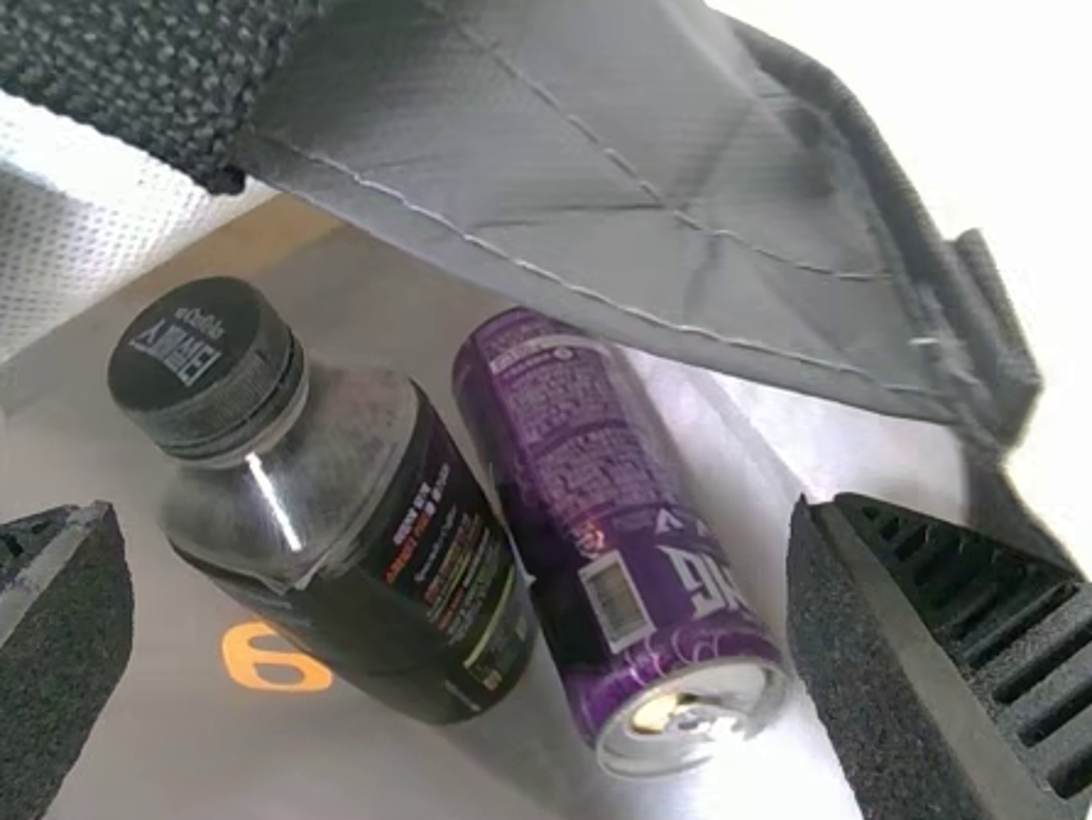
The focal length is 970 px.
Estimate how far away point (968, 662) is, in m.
0.083
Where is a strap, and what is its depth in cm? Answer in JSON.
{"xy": [211, 25], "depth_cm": 7.5}
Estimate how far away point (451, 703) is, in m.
0.296
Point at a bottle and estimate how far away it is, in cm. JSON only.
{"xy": [319, 525], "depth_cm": 23.1}
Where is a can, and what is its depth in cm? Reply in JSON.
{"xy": [613, 525], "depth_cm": 27.1}
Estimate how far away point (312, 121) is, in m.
0.084
